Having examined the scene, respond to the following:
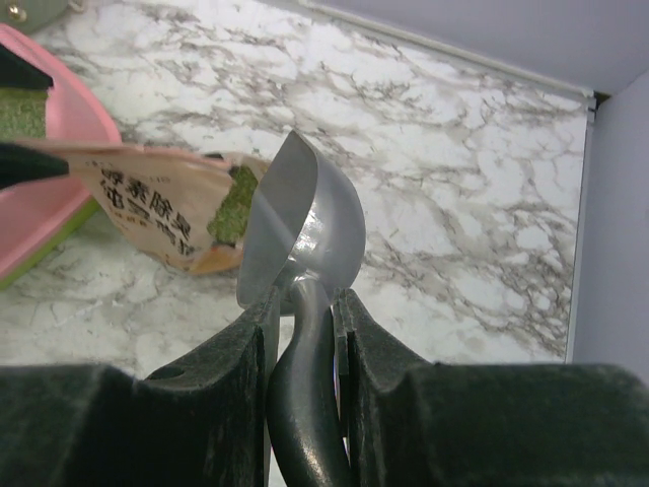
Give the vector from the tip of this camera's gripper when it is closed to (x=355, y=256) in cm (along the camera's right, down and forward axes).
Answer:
(2.0, -1.3, 2.7)

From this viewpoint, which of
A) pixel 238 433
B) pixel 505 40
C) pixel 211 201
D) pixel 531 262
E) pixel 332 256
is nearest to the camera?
pixel 238 433

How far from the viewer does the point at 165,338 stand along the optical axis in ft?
1.675

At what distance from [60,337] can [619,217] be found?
2.602ft

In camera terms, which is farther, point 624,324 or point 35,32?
point 35,32

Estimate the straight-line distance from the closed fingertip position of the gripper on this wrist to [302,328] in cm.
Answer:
2.3

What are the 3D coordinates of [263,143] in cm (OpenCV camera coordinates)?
(-9.4, -15.1, 59.4)

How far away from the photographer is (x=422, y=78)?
65.7 cm

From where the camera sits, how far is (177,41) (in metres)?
0.620

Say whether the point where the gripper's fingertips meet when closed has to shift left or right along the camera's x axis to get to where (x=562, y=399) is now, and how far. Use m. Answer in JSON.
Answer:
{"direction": "right", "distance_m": 0.026}

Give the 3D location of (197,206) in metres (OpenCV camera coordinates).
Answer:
(-0.107, -0.032, 0.329)

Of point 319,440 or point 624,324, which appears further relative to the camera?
point 624,324

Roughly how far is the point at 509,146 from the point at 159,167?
55.3 centimetres

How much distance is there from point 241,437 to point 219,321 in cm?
46.9

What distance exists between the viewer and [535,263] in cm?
59.7

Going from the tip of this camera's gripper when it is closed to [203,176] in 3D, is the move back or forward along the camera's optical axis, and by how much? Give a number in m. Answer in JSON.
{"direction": "forward", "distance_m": 0.156}

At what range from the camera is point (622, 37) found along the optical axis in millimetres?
593

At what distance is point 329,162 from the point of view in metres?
0.186

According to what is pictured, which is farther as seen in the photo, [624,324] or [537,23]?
[537,23]

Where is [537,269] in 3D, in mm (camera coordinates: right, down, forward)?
(318, 36, 595)

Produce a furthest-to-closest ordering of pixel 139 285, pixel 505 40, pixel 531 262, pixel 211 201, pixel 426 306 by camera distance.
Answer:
pixel 505 40 → pixel 531 262 → pixel 426 306 → pixel 139 285 → pixel 211 201

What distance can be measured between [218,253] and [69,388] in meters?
0.398

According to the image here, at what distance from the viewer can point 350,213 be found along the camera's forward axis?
6.90 inches

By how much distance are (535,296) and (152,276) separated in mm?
543

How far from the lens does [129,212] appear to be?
1.264 feet

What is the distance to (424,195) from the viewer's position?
604 mm

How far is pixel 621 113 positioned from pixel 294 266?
2.428 feet
